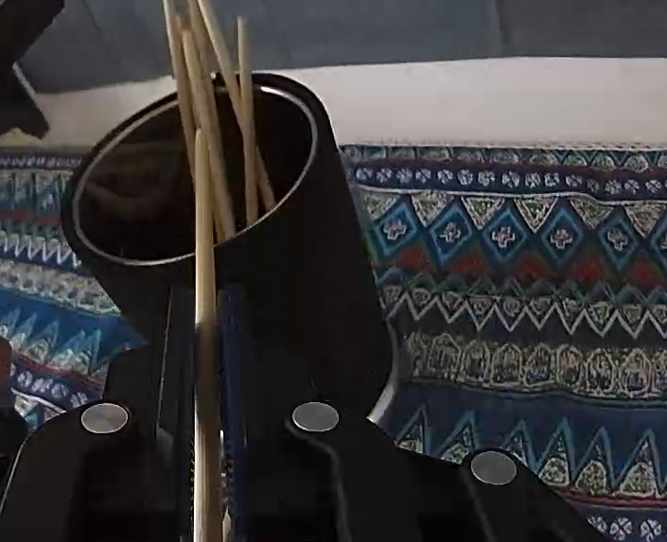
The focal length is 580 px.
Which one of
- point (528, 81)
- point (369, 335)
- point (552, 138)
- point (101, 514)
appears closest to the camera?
point (101, 514)

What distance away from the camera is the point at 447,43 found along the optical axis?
0.448 m

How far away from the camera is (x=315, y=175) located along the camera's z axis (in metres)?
0.188

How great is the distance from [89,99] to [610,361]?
2.048 ft

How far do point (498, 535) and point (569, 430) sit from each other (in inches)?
8.98

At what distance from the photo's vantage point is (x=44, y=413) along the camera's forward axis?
1.106 feet

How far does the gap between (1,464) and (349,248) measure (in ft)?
0.537

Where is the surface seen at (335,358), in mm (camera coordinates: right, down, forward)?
(2, 37, 245)

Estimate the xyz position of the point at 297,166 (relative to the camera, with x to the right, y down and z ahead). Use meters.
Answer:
(-0.015, -0.043, 0.238)

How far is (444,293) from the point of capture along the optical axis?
33.9 cm

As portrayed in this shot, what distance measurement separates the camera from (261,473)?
3.12 inches

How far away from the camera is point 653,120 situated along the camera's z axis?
1.247 feet

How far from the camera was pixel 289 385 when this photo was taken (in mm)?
98

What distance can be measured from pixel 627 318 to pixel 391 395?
137 mm

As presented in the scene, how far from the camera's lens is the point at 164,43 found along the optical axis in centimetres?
53.7

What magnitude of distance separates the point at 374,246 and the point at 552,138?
15.7 centimetres

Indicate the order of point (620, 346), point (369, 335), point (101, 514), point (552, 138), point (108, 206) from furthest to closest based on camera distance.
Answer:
point (552, 138) → point (620, 346) → point (369, 335) → point (108, 206) → point (101, 514)

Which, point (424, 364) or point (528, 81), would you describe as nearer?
point (424, 364)

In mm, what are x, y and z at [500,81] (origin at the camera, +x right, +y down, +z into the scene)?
(144, -149, 455)

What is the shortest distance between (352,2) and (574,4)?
18.3 cm

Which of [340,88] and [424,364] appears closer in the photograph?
[424,364]

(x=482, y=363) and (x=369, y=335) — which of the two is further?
(x=482, y=363)

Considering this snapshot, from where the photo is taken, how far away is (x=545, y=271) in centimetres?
32.9
